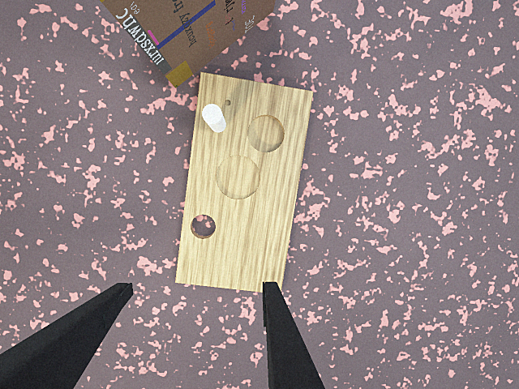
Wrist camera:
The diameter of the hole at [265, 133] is 2.9 centimetres.
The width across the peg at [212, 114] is 1.2 centimetres.
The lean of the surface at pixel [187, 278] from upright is 90 deg.
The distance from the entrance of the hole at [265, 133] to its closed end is 0.7 centimetres.
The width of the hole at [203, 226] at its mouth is 2.0 centimetres.
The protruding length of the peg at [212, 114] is 4.4 centimetres.
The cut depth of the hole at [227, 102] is 0.3 centimetres.
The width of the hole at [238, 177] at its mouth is 3.5 centimetres.
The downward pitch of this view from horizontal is 83 deg.
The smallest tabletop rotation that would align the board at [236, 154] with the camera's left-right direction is 82 deg.
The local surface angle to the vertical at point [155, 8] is 0 deg.
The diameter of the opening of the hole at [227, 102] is 0.5 centimetres.
